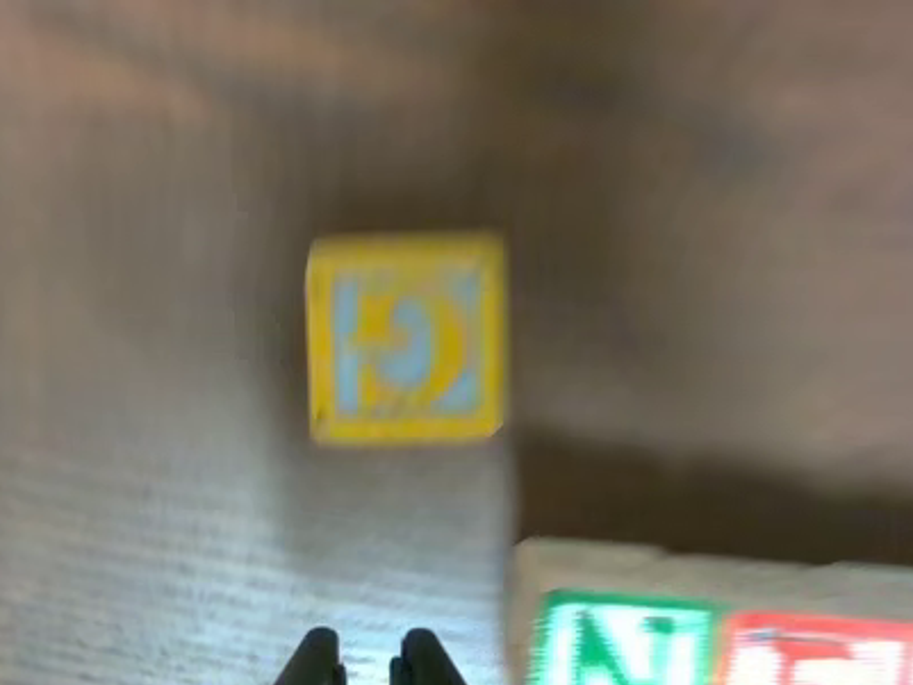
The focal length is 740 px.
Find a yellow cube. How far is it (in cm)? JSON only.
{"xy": [406, 292], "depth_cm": 11.6}
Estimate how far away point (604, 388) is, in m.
0.147
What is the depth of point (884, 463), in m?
0.146
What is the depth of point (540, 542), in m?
0.148
